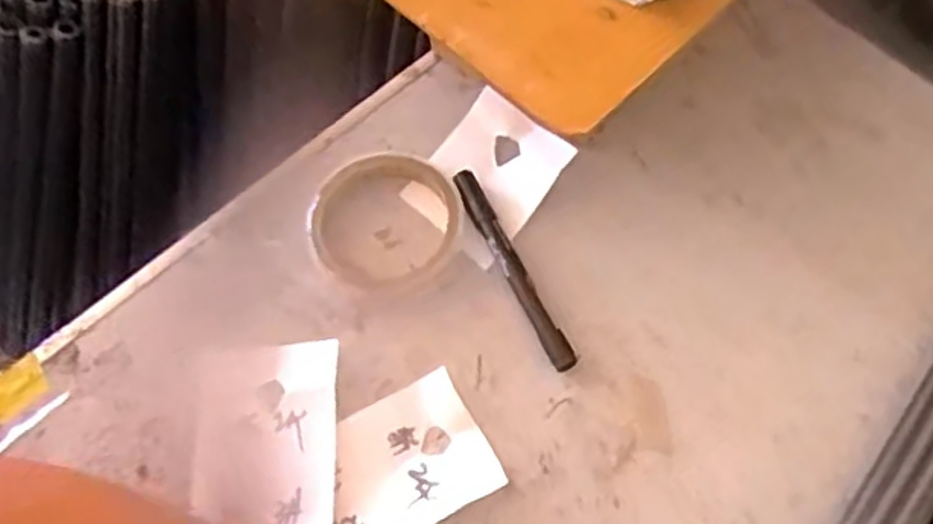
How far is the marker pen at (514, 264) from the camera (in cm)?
52.7
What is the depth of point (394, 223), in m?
0.53
